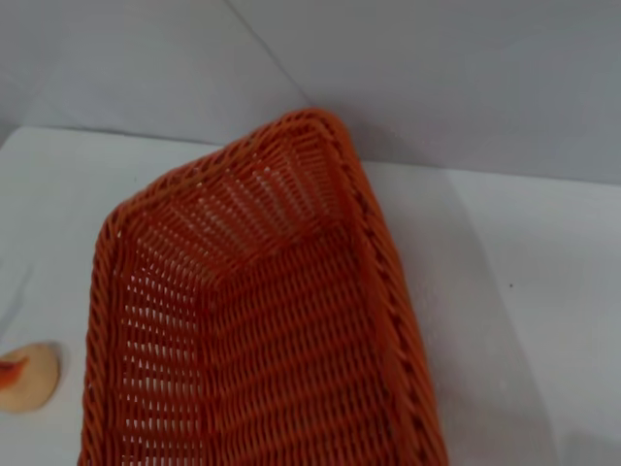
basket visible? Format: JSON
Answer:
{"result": true}
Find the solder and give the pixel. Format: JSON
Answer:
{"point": null}
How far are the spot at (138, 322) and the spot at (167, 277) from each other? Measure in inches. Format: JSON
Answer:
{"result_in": 1.8}
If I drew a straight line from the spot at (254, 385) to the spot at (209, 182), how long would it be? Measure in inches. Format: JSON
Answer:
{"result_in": 5.6}
